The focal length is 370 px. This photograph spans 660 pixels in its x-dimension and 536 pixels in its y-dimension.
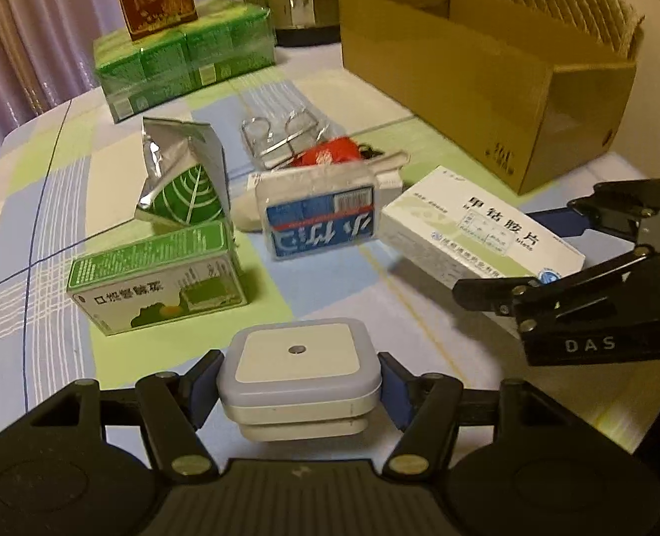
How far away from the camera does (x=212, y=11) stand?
1.537 feet

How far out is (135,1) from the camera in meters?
0.368

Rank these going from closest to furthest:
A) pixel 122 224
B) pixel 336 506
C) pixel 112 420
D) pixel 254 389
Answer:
pixel 336 506
pixel 112 420
pixel 254 389
pixel 122 224

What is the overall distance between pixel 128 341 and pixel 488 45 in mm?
367

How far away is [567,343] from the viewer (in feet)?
0.379

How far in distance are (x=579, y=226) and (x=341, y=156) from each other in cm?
20.3

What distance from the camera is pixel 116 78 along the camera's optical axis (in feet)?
1.278

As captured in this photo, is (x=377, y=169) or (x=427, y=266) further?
(x=377, y=169)

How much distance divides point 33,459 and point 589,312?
0.169 metres

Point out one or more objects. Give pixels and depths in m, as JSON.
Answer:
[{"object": "square white plastic night-light", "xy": [298, 380], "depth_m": 0.117}]

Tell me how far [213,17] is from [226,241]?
0.435 m

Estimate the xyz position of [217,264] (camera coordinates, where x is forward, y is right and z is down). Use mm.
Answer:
(215, -67, -2)

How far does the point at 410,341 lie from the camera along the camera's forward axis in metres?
0.229

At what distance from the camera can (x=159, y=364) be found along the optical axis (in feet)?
0.732

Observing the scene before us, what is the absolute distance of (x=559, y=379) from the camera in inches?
8.01

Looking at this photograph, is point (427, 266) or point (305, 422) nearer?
point (305, 422)

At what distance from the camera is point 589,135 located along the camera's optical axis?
0.299 m

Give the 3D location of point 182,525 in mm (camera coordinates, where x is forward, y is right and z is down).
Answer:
(43, -21, 39)
